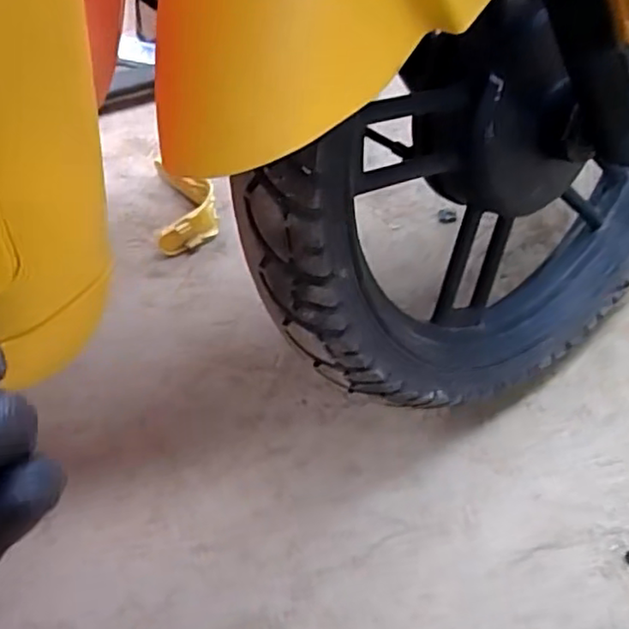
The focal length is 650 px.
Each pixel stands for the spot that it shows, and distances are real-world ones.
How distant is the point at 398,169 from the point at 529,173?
0.296ft

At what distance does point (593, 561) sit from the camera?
17.12 inches

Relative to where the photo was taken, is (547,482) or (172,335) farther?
(172,335)

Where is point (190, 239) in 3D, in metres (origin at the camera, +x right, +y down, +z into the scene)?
(-0.110, -0.067, 0.574)

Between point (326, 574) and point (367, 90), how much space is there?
323 mm

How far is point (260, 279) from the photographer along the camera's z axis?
0.313 m

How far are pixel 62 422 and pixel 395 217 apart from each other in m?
0.331

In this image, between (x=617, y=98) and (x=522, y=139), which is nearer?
(x=617, y=98)

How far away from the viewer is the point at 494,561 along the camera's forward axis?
43.9 centimetres

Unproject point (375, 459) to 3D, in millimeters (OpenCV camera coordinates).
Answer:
(45, 107, 475)

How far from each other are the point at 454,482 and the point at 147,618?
230mm

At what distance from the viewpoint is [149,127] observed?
2.191 ft

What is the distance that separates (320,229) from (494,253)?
0.603ft

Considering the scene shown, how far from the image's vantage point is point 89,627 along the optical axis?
1.408 feet

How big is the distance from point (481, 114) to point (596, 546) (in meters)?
0.299

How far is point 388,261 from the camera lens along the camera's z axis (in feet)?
1.832

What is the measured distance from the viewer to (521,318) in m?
0.466

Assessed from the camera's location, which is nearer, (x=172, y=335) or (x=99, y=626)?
(x=99, y=626)

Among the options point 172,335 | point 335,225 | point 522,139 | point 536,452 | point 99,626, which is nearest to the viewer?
point 335,225

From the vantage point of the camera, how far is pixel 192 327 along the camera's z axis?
21.24 inches

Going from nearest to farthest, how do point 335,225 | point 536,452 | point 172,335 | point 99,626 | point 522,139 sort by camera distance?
1. point 335,225
2. point 522,139
3. point 99,626
4. point 536,452
5. point 172,335

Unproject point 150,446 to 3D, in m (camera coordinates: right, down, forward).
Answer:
(-0.124, 0.100, 0.490)

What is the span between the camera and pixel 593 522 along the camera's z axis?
447mm
